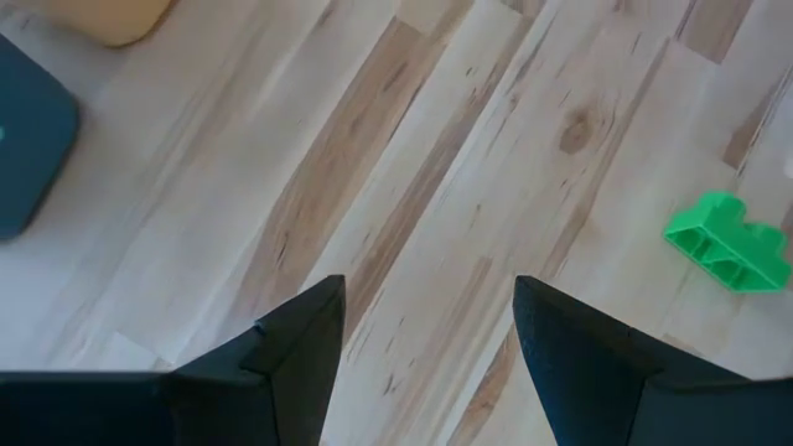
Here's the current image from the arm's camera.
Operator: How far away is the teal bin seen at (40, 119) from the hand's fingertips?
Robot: 26cm
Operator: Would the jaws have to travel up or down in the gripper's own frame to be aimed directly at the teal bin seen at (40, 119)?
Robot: up
